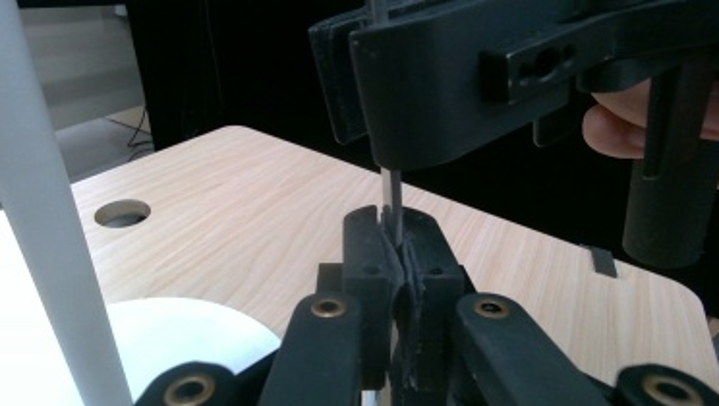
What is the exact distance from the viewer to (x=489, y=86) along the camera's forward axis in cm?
7.6

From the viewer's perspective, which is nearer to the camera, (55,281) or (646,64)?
(646,64)

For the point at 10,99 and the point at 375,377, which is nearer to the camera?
the point at 375,377

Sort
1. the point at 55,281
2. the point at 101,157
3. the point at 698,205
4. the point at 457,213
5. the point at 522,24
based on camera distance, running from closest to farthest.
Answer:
the point at 522,24 < the point at 55,281 < the point at 698,205 < the point at 457,213 < the point at 101,157

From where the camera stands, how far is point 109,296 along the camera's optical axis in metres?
0.312

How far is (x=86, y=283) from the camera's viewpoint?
0.498 ft

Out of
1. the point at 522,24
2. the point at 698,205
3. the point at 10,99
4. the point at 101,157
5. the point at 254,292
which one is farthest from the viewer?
the point at 101,157

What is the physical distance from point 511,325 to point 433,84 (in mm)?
41

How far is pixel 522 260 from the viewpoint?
1.414ft

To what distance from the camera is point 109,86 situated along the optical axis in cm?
154.8

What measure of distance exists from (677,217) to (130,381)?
296mm

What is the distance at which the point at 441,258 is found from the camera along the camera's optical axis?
86 mm

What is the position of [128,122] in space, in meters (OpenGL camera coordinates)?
(-1.069, 0.371, -1.909)

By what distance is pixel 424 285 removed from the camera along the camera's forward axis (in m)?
0.079

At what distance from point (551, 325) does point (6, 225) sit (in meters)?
0.485

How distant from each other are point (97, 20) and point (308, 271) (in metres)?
1.539

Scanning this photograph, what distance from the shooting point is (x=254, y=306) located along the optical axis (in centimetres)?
32.4

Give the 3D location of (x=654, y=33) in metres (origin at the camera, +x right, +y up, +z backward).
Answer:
(0.058, 0.033, -0.085)

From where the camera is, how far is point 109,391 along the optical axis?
0.184 metres

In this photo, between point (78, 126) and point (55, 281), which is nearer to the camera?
point (55, 281)

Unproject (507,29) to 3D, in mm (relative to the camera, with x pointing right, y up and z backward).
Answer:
(27, 31, -77)

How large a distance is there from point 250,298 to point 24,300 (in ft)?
0.536

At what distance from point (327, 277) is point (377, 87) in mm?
40
